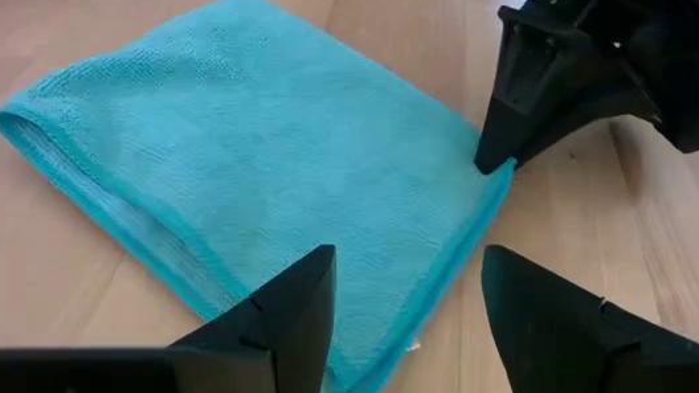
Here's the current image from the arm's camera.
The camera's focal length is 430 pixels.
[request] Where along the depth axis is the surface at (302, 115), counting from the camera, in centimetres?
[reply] 22.5 cm.
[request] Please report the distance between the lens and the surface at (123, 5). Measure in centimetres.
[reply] 27.0 cm.
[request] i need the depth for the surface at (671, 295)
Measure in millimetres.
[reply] 201 mm.
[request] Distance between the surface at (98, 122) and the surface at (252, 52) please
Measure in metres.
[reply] 0.086 m.
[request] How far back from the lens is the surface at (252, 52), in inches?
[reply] 9.4 in.
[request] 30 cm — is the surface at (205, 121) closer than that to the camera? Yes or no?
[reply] Yes.
